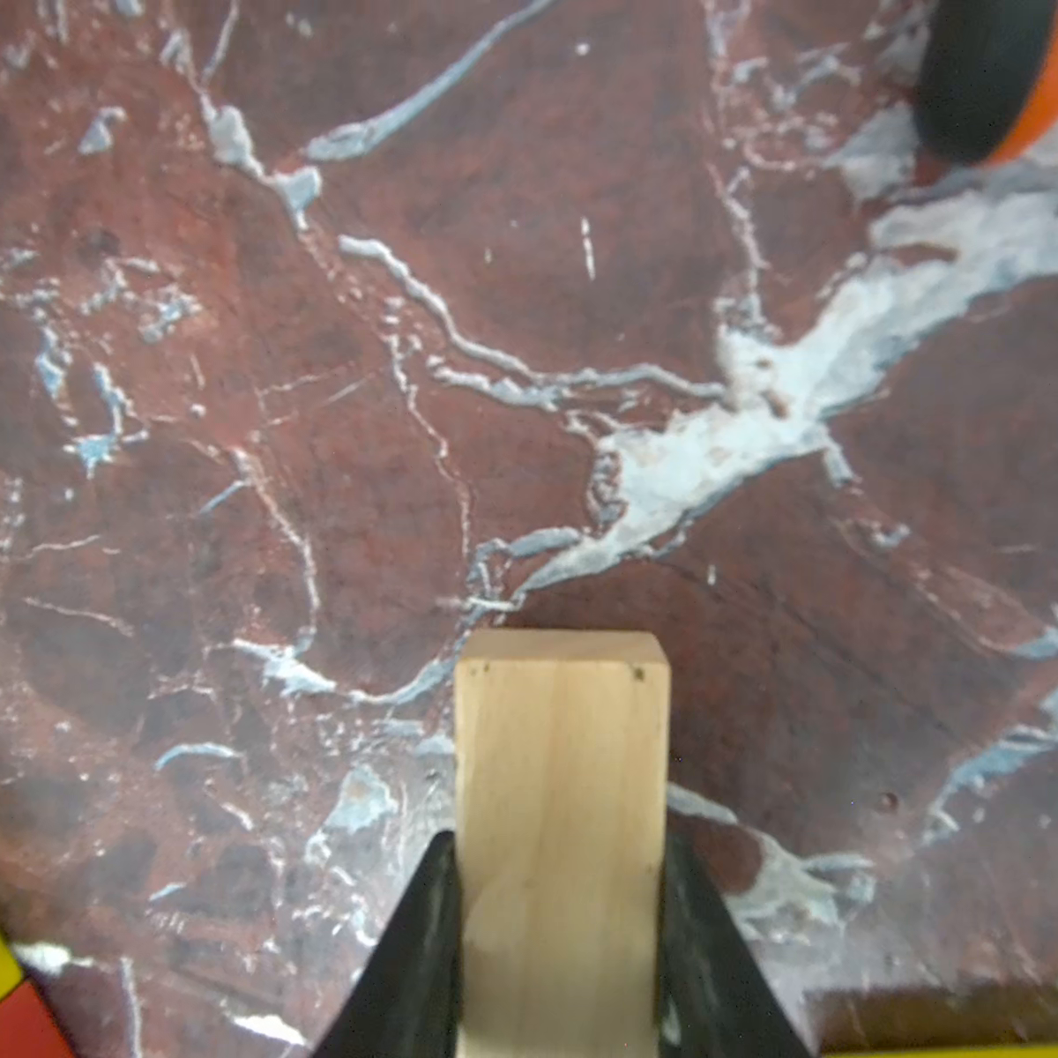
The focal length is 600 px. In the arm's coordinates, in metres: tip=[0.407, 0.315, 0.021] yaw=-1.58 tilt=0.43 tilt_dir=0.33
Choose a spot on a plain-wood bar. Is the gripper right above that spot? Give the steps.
Plain-wood bar: at (559, 734)
Where the gripper would land: (557, 858)
Gap right in the image: about 0.003 m
Gap up in the image: about 0.024 m
Image right, in the arm's axes = (cos(yaw), sin(yaw)) = (cos(-1.58), sin(-1.58)) = (-0.009, -1.000)
Image up, in the arm's axes = (-sin(yaw), cos(yaw)) = (1.000, -0.009)
Move = gap right * image right + gap up * image up = 0.003 * (-0.009, -1.000) + 0.024 * (1.000, -0.009) = (0.024, -0.003) m
New position = tip + move = (0.407, 0.315) + (0.024, -0.003) = (0.431, 0.312) m
Distance to move = sqrt(0.024^2 + (-0.003)^2) = 0.024 m
Lined up (within 0.02 m)? 0.024 >= 0.02, so no
